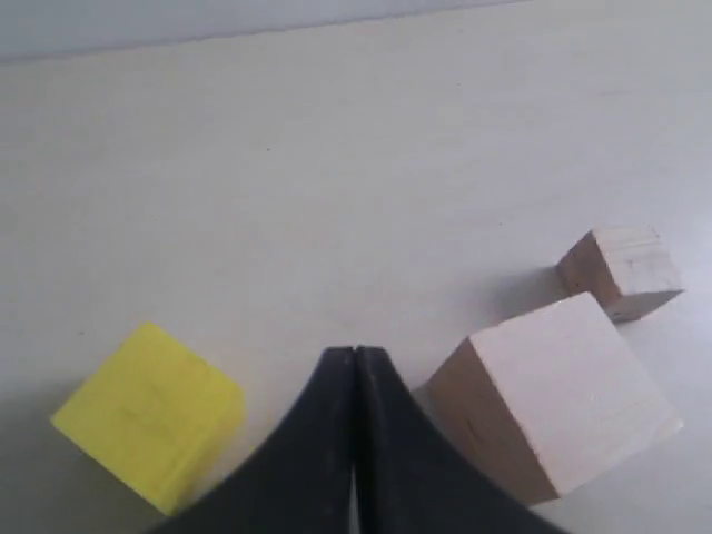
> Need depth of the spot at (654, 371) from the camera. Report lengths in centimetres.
I'd say 37.1 cm.
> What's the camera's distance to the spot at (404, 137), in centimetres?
The camera is 44.6 cm from the spot at (404, 137).
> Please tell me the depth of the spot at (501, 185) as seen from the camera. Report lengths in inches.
That's 17.2 in.
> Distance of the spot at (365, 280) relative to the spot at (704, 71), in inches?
About 17.7 in.
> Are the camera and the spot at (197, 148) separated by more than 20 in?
Nope
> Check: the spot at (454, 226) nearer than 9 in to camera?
Nope
